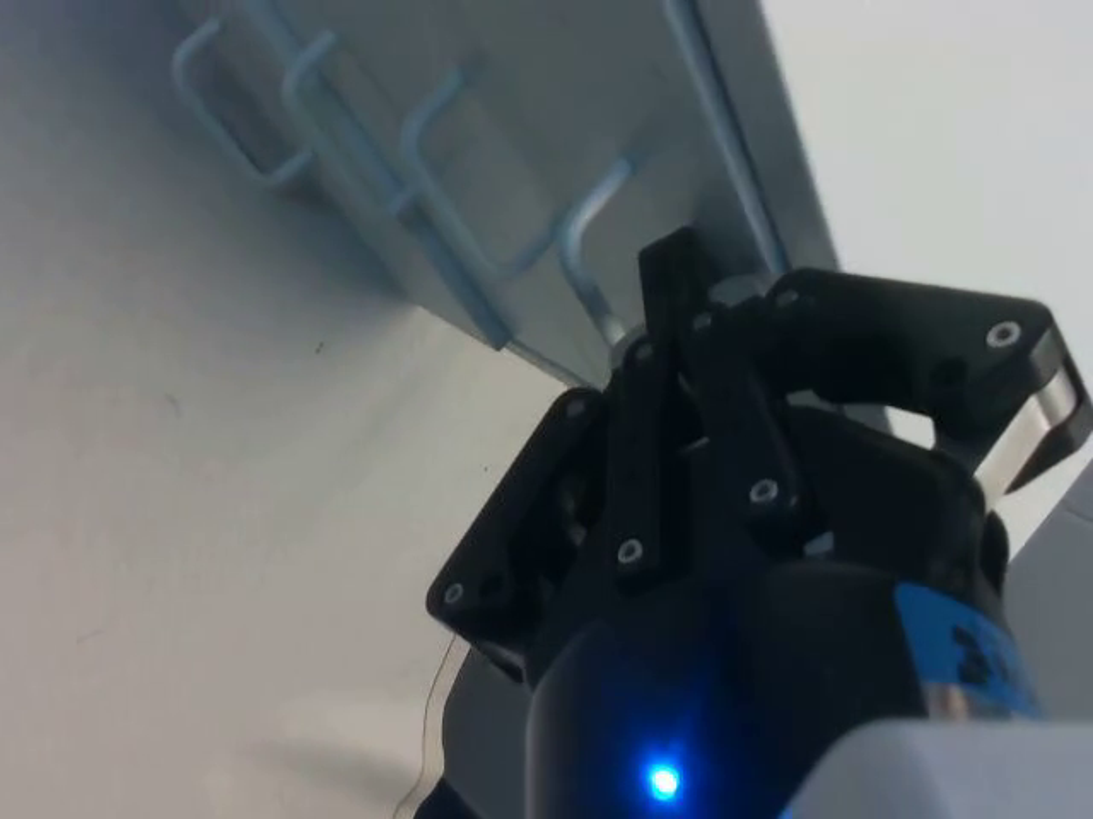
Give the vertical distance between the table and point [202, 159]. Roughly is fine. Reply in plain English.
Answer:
Point [202, 159] is 0.00m above the table.
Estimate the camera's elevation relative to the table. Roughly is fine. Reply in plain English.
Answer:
The lens's height over the table is 0.48m.
